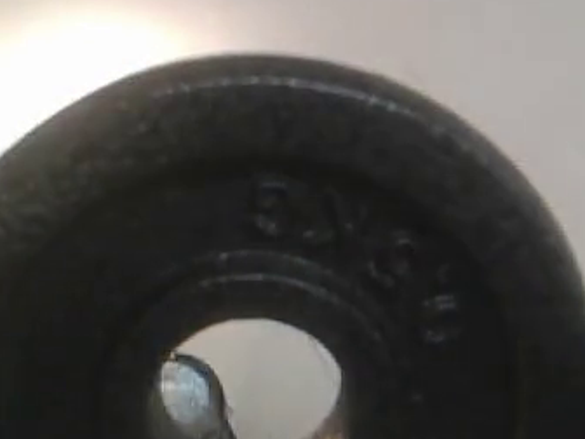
depth from camera for the spot at (x=509, y=385)
Give it in cm. Reply in plain English.
Answer:
I'd say 9.8 cm.
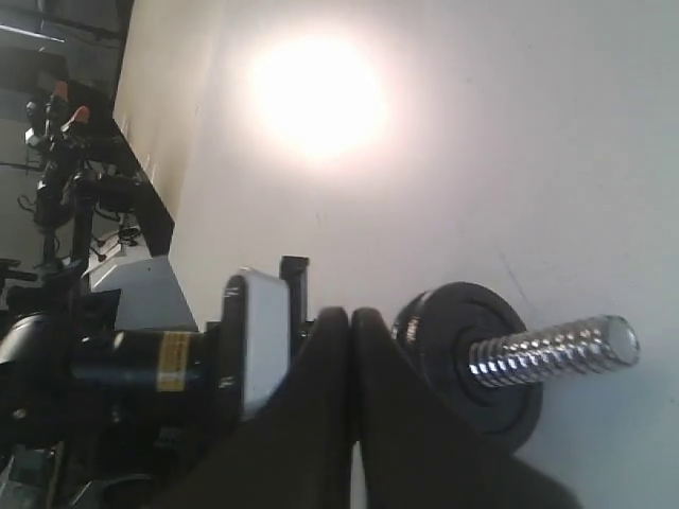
depth from camera for the spot at (x=535, y=182)
Give it in cm. Reply in plain English.
Answer:
I'd say 34.7 cm.
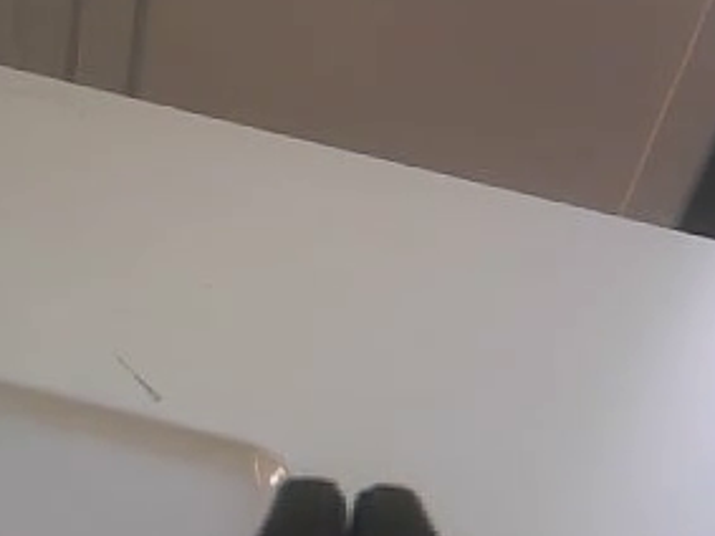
depth from camera for the spot at (x=140, y=365)
Give it in cm. Reply in plain English.
Answer:
I'd say 65.3 cm.
